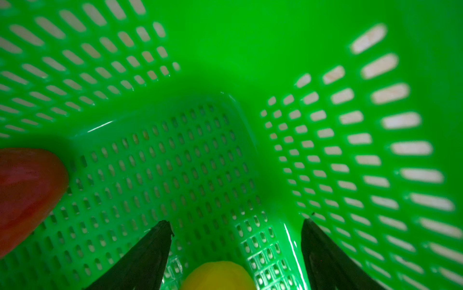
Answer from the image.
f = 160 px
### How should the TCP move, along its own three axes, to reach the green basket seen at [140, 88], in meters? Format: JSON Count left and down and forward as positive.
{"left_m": 0.054, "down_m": -0.069, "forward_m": 0.037}

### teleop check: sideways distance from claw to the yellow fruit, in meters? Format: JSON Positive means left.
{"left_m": 0.010}

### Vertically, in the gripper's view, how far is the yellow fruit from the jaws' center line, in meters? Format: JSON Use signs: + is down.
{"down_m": 0.020}

